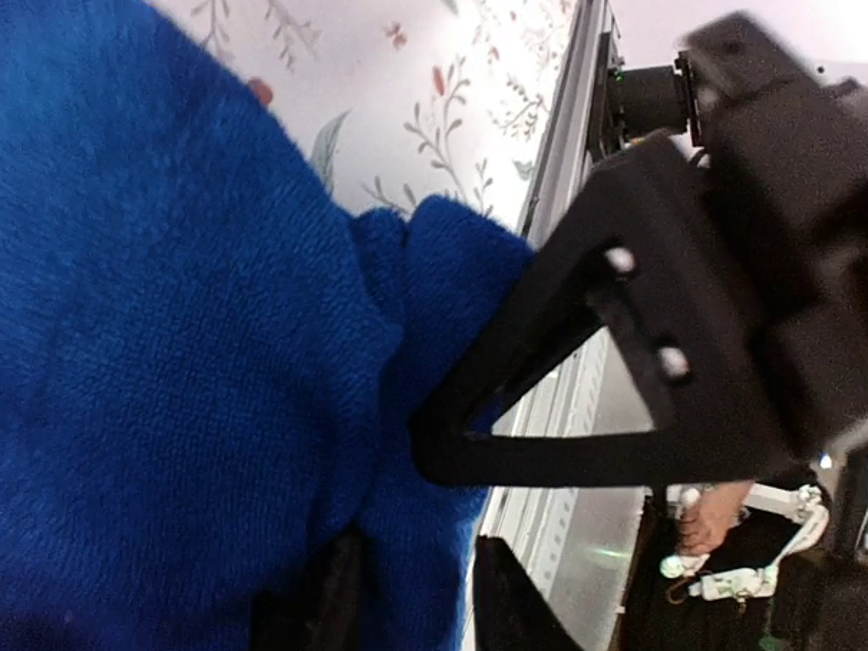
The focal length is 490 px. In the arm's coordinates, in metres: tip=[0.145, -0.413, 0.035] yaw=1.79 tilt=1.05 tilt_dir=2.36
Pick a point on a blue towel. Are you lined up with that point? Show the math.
Blue towel: pixel (148, 346)
Going straight down, the gripper lands at: (417, 557)
Offset right in the image ≈ -0.048 m
Offset up in the image ≈ 0.046 m
Image right, in the arm's axes = (cos(yaw), sin(yaw)) = (cos(1.79), sin(1.79)) = (-0.217, 0.976)
Image up, in the arm's axes = (-sin(yaw), cos(yaw)) = (-0.976, -0.217)
Move = offset right × image right + offset up × image up = -0.048 × (-0.217, 0.976) + 0.046 × (-0.976, -0.217) = (-0.034, -0.057) m
Goal = tip + move = (0.145, -0.413) + (-0.034, -0.057) = (0.111, -0.470) m
Length of the move = √((-0.034)² + (-0.057)²) = 0.066 m
Lined up (within 0.02 m)? 0.066 ≥ 0.02, so no
